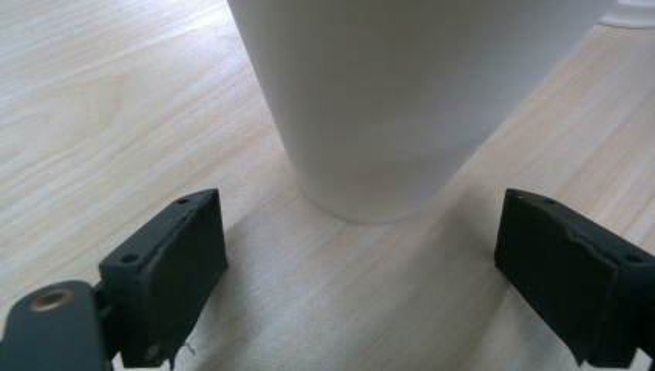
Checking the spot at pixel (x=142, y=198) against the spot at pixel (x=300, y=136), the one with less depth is the spot at pixel (x=300, y=136).
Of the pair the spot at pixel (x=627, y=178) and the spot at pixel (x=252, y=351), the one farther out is the spot at pixel (x=627, y=178).
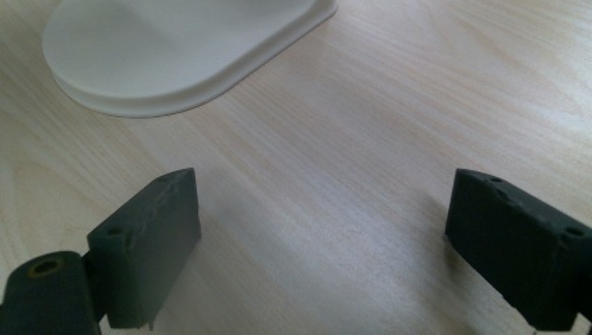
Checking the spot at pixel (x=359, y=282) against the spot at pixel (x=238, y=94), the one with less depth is the spot at pixel (x=359, y=282).
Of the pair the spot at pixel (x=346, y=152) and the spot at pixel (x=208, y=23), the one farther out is the spot at pixel (x=208, y=23).
